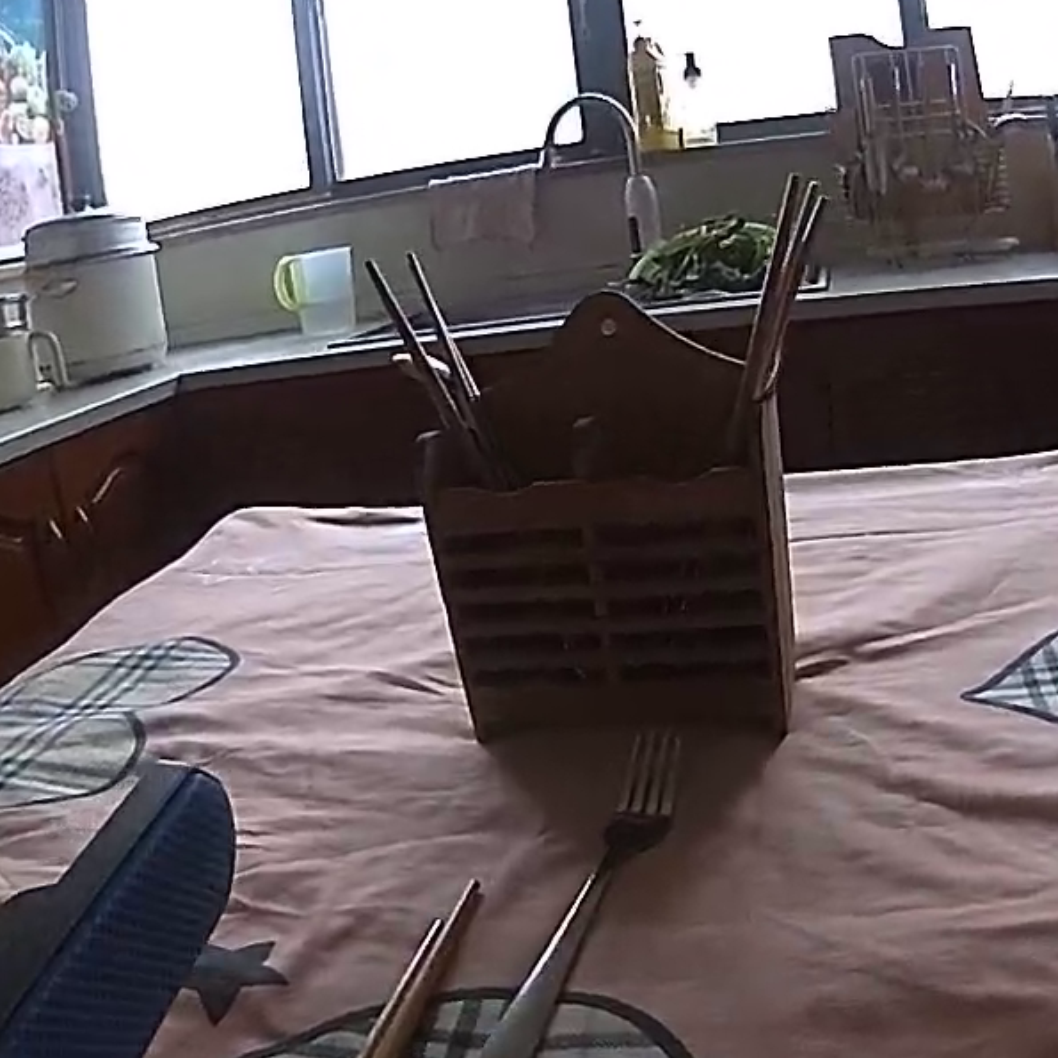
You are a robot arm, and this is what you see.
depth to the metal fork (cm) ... 34.6
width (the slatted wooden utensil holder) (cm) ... 14.9
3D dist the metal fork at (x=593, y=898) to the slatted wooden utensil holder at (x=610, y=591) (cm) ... 13.9
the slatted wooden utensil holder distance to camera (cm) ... 45.0
